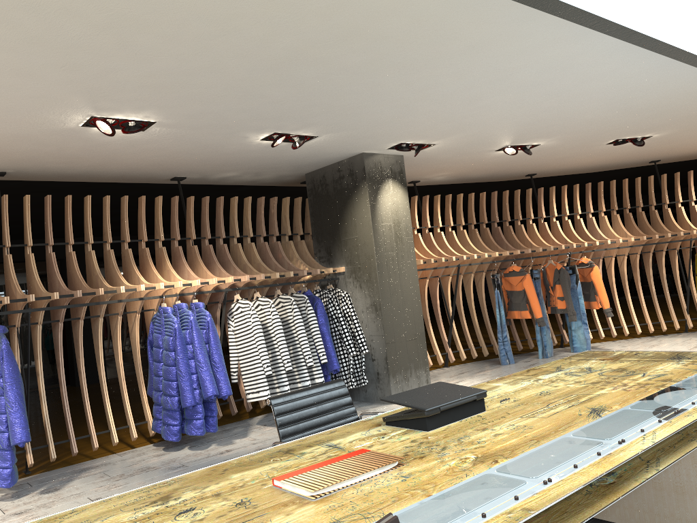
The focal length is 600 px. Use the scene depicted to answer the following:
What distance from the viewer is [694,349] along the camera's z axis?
7.84 metres

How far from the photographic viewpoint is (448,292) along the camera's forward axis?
8875 millimetres

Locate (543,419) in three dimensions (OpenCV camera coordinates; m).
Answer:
(0.73, 0.63, 2.25)

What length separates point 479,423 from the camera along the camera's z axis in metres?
2.29

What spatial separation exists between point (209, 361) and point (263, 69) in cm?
295

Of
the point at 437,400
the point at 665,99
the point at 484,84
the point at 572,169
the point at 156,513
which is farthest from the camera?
the point at 572,169

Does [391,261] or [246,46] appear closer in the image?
[246,46]

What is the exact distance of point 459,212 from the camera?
9.13 meters

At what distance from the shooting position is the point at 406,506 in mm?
1539

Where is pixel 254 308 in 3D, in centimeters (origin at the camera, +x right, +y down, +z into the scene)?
(-94, 57, 600)

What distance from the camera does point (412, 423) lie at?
2.32m

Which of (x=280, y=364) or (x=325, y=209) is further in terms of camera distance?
(x=325, y=209)

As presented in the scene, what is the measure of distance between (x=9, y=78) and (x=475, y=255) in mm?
6070

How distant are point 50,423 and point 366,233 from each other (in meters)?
4.94

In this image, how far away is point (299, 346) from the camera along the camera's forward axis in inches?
248

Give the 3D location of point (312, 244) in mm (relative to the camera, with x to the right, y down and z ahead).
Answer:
(-459, -90, 7748)

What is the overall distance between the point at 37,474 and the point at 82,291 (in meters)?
1.63

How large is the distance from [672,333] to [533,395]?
8.22 meters

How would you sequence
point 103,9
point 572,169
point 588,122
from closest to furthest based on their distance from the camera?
point 103,9
point 588,122
point 572,169

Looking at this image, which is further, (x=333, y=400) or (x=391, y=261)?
(x=391, y=261)

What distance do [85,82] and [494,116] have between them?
367 centimetres

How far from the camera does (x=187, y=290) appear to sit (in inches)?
253

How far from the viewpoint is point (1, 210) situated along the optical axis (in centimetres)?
559
